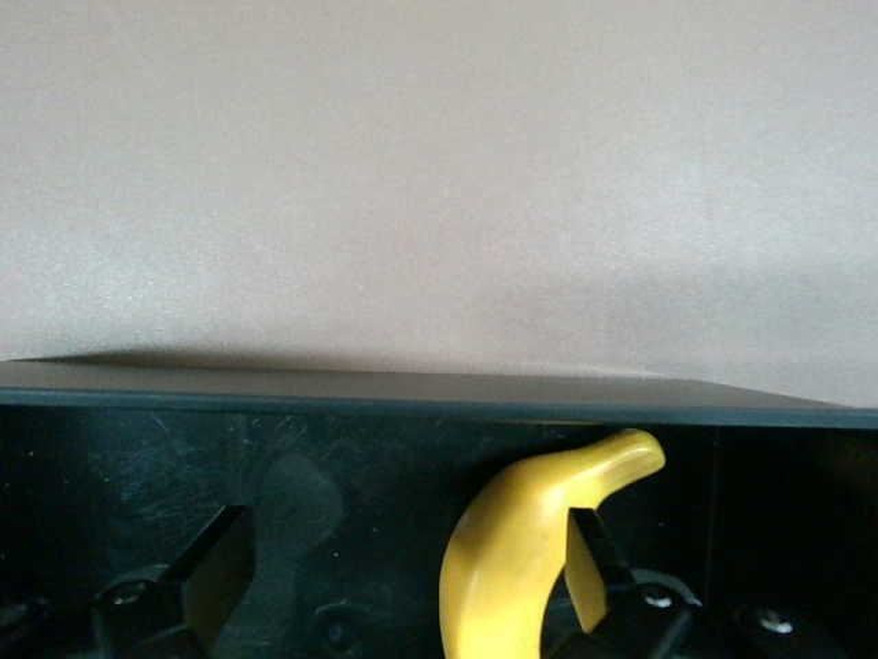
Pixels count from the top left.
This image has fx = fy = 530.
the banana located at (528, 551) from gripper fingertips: 2 in
